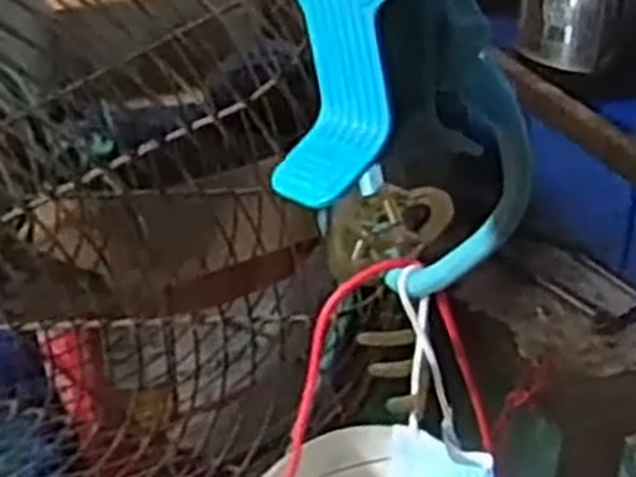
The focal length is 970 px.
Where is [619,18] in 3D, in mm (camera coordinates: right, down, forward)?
(260, -191, 805)

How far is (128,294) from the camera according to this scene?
77.6 cm

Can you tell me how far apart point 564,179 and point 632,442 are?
435 millimetres

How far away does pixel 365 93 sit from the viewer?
0.24m

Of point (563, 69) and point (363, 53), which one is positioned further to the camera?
point (563, 69)

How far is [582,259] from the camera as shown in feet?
2.92

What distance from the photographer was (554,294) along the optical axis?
33.77 inches

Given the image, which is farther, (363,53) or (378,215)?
(378,215)

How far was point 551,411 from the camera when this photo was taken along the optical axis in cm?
79.8

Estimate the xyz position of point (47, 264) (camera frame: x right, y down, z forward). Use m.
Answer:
(-0.141, 0.013, 0.535)

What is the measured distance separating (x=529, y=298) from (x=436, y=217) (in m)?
0.55

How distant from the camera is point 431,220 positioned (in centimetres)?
33.3

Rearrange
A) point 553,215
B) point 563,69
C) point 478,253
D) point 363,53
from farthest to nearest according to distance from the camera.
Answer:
point 553,215
point 563,69
point 478,253
point 363,53

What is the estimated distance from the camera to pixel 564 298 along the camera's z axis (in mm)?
852

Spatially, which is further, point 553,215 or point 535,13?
point 553,215

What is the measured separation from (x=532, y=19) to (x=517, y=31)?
2.8cm

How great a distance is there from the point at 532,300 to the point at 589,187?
13.8 cm

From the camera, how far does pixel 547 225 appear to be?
1001mm

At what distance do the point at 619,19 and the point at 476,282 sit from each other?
0.874 feet

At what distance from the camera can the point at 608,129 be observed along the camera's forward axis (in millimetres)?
745

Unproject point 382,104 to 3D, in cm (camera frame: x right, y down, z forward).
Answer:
(1.6, -3.2, 23.3)

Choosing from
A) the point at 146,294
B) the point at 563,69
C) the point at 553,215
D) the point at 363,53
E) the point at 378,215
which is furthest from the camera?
the point at 553,215

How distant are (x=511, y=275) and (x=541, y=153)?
0.515ft
